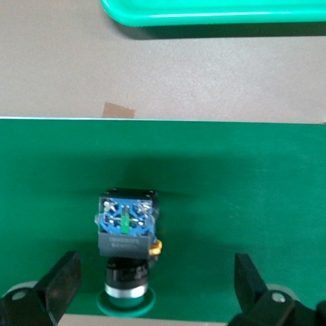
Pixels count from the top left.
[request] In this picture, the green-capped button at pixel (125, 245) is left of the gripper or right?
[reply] left
